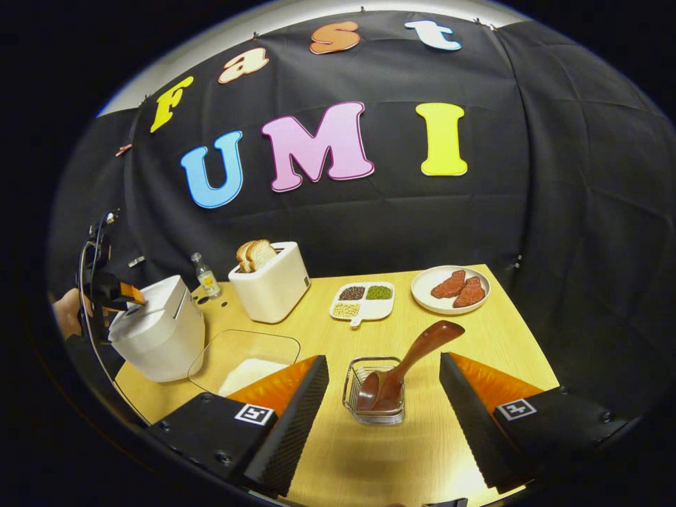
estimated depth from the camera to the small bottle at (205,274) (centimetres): 70.0
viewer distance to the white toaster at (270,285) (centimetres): 51.7
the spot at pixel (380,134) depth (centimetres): 61.2
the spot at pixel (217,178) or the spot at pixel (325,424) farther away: spot at pixel (217,178)
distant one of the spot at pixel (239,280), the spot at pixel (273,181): spot at pixel (273,181)
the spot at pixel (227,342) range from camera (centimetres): 48.0
